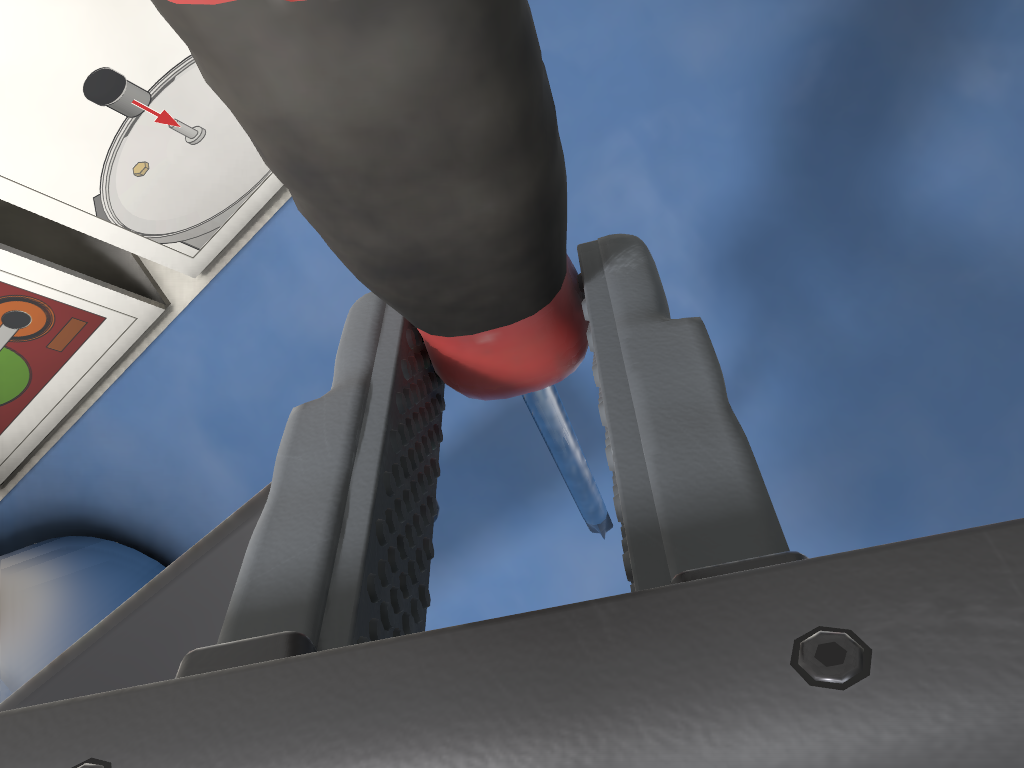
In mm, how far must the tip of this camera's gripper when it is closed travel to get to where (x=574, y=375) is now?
164

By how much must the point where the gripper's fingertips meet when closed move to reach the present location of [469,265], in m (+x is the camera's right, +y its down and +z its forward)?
(-0.004, -0.003, -0.042)

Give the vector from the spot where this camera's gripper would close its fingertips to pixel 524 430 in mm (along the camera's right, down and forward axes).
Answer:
(5, 27, 173)

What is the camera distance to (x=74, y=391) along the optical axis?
0.40 metres

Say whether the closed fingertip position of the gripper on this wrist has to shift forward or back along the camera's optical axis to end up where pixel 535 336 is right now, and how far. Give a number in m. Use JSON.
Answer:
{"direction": "back", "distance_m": 0.019}

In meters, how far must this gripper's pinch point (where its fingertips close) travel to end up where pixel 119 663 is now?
0.13

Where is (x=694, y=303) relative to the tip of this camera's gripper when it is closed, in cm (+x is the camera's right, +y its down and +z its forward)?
(5.8, -1.4, 14.4)

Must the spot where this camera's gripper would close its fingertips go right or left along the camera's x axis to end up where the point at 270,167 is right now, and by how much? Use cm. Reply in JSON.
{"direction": "left", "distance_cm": 2.4}

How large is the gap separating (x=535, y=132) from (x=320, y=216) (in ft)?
0.08

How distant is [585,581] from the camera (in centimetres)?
32.5

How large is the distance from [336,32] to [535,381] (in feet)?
0.24

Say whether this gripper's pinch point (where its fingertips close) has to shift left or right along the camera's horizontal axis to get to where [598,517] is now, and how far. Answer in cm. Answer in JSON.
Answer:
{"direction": "right", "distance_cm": 2.1}

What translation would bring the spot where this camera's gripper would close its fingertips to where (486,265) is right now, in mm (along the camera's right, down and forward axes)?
(-2, -3, -41)

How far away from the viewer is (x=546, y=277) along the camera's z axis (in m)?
0.12

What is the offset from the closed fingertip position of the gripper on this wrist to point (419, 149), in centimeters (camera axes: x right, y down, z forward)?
(-0.8, -1.2, -6.0)

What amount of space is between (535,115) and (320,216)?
26mm

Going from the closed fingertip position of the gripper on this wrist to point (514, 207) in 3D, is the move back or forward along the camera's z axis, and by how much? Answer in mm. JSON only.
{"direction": "back", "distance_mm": 48}

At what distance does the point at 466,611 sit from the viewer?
1.130ft

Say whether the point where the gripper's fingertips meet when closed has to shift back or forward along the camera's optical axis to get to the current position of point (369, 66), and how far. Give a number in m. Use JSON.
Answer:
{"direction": "back", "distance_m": 0.070}

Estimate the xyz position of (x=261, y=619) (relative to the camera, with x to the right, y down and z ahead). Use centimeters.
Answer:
(-2.4, 2.3, 9.2)
